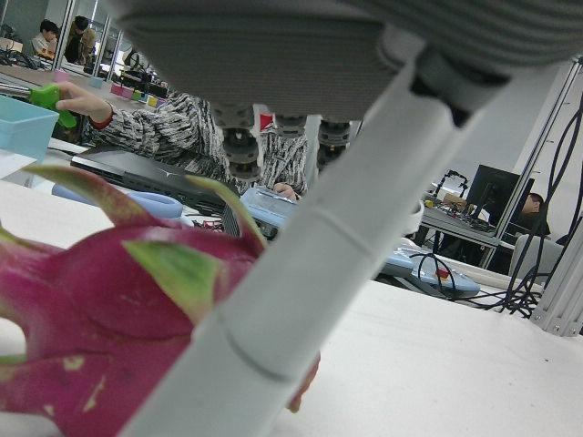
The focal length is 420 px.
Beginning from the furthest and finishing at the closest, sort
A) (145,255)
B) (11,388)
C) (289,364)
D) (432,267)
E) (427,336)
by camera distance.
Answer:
(432,267)
(427,336)
(11,388)
(145,255)
(289,364)

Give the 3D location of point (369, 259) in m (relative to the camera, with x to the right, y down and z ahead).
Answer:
(0.012, 0.007, 0.066)

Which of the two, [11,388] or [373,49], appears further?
[11,388]

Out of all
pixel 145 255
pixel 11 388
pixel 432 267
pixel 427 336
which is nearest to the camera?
pixel 145 255

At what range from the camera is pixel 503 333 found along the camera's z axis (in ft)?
1.749

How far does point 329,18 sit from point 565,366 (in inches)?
22.29

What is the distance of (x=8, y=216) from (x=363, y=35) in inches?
15.27

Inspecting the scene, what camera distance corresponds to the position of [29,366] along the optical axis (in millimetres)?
137

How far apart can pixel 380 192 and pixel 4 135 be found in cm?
67.0

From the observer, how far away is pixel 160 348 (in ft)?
0.429

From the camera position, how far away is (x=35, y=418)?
159 millimetres

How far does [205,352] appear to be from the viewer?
6.5 centimetres

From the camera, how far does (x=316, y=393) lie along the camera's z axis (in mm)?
272

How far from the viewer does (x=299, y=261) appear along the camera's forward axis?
64 millimetres

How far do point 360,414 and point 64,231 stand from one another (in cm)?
29.0

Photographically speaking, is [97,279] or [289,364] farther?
[97,279]

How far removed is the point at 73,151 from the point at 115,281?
0.895 metres

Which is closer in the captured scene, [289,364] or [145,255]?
[289,364]

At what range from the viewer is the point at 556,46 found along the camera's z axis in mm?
62

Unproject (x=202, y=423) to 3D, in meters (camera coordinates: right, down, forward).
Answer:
(-0.013, 0.031, 0.062)

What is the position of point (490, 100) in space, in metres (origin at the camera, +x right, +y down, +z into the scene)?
(0.032, -0.019, 0.069)

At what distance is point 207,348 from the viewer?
6.5 cm

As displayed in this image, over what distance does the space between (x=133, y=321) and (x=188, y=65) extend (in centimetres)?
8.4
